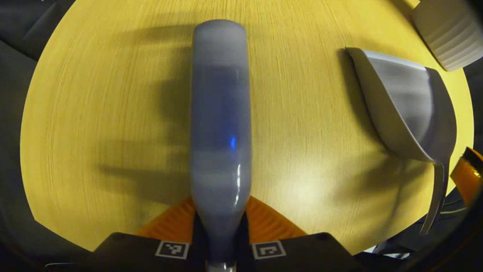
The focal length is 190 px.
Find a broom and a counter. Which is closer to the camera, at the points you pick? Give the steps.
Broom: at (220, 114), depth ≈ 10.4 cm
Counter: at (111, 91), depth ≈ 15.7 cm
Compare the depths: 10.4 < 15.7
Answer: broom
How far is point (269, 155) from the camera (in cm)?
14.4
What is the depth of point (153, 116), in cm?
15.2
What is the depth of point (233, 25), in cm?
11.9
